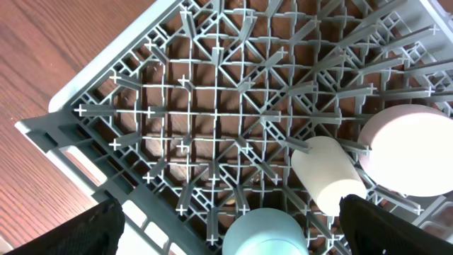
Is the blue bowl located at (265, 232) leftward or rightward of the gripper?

right

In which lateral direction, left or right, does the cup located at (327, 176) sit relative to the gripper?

right

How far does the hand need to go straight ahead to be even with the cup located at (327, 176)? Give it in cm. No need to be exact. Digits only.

14

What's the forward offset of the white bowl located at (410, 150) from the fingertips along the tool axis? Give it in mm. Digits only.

160

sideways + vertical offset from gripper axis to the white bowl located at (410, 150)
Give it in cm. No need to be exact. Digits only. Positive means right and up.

[22, -7]

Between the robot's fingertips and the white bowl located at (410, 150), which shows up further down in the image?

the robot's fingertips

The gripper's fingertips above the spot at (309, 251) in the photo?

yes

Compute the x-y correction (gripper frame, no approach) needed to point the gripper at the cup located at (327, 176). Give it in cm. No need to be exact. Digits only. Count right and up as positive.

[12, -10]

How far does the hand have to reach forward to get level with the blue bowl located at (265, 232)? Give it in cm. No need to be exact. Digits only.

12

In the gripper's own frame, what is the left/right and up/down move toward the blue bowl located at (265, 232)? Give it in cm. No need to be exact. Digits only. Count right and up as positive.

[5, -17]

